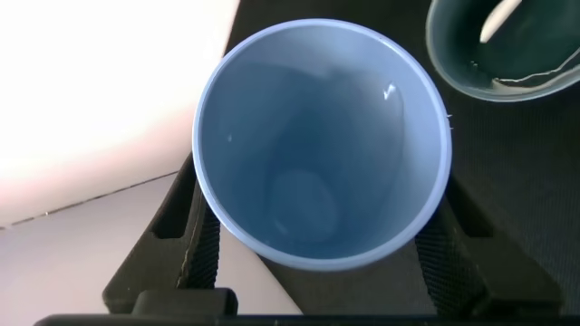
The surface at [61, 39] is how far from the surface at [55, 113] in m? 0.100
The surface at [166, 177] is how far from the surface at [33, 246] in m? 0.214
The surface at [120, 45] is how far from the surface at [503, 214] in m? 0.416
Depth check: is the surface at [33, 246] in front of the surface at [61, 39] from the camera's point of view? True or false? False.
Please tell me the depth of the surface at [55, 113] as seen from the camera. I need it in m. 0.351
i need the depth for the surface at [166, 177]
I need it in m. 0.548
